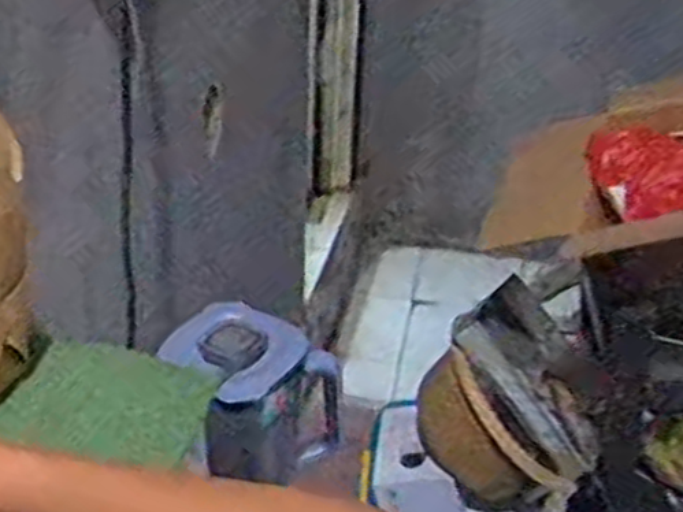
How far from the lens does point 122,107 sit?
89.2 centimetres

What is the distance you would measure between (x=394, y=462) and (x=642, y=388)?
14.26 inches

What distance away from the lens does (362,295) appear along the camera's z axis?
2.345 meters

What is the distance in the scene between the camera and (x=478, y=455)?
1195mm

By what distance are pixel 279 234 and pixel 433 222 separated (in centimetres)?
88.1

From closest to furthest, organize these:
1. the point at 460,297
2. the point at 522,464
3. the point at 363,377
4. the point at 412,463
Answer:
the point at 522,464 → the point at 412,463 → the point at 363,377 → the point at 460,297

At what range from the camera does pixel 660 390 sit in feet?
3.981

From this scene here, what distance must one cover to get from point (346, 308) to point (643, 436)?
1.109 metres

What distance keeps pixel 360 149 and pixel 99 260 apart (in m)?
1.794

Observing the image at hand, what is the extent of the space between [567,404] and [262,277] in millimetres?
920

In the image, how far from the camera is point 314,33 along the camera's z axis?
2.250 meters

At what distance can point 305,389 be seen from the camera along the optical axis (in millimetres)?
975

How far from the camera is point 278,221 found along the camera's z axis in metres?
1.999

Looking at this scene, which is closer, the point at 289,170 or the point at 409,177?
the point at 289,170

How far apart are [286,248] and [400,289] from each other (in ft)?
1.658

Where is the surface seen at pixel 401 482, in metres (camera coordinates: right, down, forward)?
(0.085, 0.321, 1.336)

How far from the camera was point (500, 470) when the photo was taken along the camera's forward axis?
1.184 m

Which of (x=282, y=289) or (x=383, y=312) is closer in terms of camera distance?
(x=282, y=289)

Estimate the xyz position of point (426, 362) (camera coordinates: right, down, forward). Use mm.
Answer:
(206, 257, 2286)

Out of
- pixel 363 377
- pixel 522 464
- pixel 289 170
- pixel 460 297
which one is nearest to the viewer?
pixel 522 464

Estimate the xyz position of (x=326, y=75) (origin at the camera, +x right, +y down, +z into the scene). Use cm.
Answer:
(-3.8, -45.7, 239.4)

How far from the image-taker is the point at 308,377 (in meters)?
0.994

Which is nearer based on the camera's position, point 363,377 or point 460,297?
point 363,377
